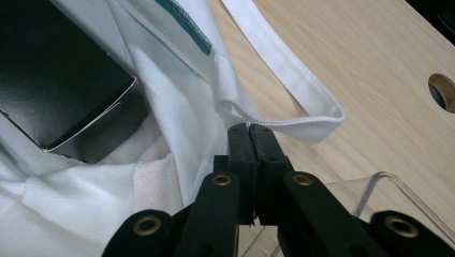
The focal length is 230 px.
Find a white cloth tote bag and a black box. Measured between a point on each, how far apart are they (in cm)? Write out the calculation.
White cloth tote bag: pixel (70, 200), depth: about 10.9 cm
Black box: pixel (73, 103), depth: about 9.9 cm
Offset across the image: about 4.6 cm
Depth offset = 10.9 - 9.9 = 1.0 cm
Distance = sqrt(offset across the image^2 + depth offset^2) = sqrt(4.6^2 + 1.0^2) = 4.7 cm
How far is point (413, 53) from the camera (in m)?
0.269
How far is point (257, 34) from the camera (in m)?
0.213
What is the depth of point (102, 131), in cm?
11.4
